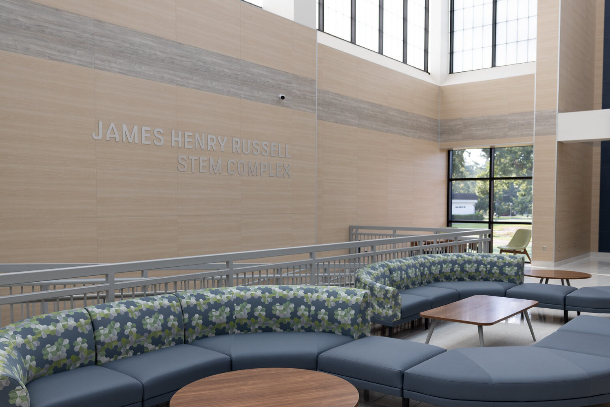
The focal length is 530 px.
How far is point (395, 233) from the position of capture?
1186cm

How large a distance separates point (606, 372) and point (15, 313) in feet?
20.5

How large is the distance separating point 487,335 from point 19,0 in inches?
276

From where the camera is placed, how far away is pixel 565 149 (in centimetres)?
1312

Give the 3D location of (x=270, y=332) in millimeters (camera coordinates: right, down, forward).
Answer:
(-309, 1176, 4749)

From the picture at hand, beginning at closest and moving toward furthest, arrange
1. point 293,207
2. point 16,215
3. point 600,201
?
1. point 16,215
2. point 293,207
3. point 600,201

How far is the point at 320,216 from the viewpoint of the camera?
1124 cm

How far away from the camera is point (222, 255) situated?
17.0 feet

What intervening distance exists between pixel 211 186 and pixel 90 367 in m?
5.29

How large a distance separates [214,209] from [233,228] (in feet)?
1.72

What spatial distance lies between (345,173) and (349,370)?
27.1 feet

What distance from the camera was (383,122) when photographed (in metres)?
13.3

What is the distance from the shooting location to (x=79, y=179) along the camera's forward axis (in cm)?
722

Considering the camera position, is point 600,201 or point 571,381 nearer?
point 571,381

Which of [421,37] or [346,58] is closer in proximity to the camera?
[346,58]

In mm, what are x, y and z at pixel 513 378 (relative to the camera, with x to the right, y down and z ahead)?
(1410, 1180, 3436)

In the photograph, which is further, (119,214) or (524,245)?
(524,245)

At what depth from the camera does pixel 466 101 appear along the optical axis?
15057mm

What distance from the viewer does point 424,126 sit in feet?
48.8

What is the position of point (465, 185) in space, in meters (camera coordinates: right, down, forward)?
(4.82, -0.54, 15.66)

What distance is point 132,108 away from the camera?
7890 millimetres

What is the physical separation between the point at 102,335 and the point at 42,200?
355cm

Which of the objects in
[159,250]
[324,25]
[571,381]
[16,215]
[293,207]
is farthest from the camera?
[324,25]
